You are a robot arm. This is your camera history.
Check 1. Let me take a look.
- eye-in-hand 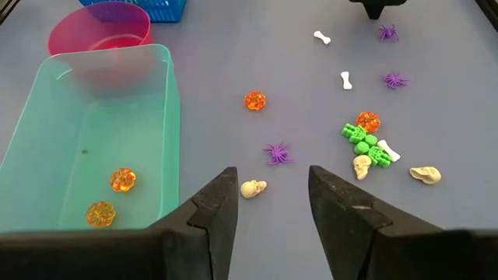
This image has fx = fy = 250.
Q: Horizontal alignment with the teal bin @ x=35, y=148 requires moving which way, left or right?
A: left
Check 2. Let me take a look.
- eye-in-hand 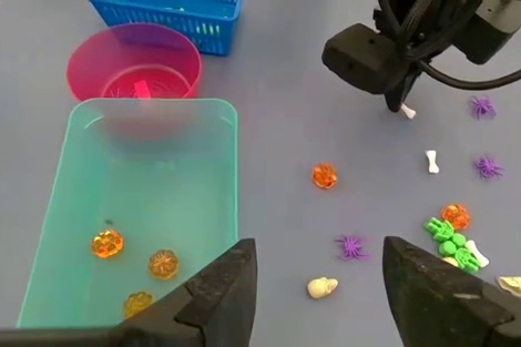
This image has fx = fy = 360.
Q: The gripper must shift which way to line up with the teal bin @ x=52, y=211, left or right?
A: left
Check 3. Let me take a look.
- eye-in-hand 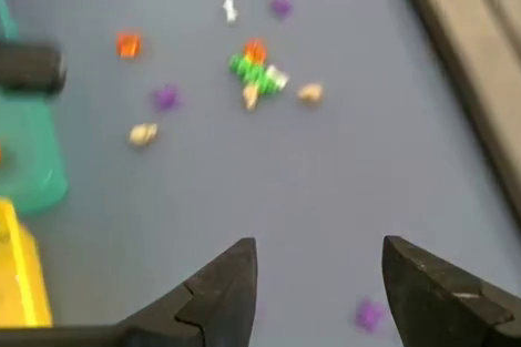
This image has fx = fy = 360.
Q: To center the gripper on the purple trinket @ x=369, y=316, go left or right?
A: right
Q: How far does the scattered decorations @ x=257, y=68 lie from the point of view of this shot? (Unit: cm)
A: approximately 36.3 centimetres
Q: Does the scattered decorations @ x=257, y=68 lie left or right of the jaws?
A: left
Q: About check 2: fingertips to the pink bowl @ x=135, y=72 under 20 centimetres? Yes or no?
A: no
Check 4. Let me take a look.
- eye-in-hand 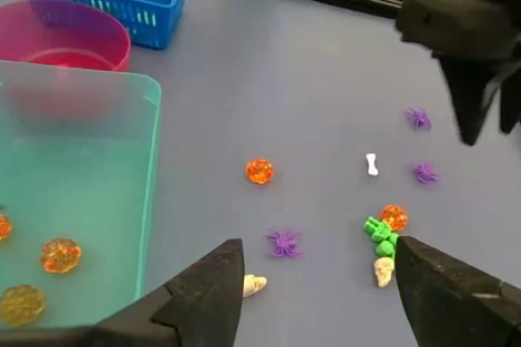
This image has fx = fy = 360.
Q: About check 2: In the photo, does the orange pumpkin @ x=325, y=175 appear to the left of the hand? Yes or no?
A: no
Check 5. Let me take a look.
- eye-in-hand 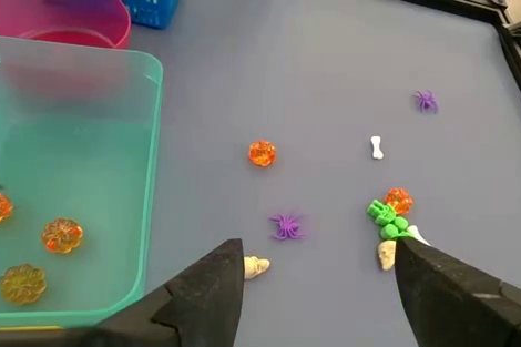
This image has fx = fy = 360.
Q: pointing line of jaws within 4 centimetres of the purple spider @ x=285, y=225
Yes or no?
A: no
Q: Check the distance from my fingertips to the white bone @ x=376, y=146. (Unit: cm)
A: approximately 26.2 centimetres
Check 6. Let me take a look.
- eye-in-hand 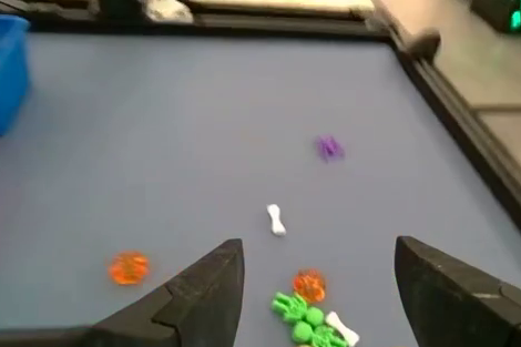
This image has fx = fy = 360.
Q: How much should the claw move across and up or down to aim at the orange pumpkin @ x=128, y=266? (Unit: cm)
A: 11.7 centimetres left, then 7.5 centimetres down
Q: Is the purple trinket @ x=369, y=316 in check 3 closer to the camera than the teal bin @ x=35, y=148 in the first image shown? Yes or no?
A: no
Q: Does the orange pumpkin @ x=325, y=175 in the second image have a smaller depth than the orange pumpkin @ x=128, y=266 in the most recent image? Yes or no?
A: no
